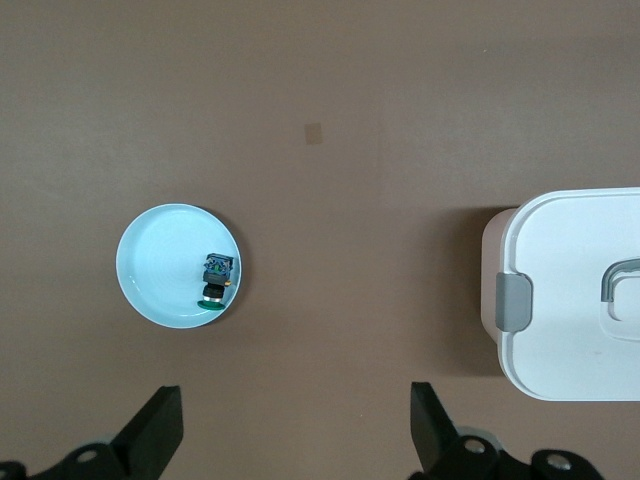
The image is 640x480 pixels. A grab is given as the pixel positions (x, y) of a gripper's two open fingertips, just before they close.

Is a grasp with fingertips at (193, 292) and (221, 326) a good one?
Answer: Yes

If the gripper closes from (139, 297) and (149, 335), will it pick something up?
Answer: No

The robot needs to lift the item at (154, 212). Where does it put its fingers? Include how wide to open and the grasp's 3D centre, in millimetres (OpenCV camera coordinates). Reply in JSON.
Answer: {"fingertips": [[198, 268], [248, 292]], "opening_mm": 81, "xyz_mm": [-147, 54, 573]}

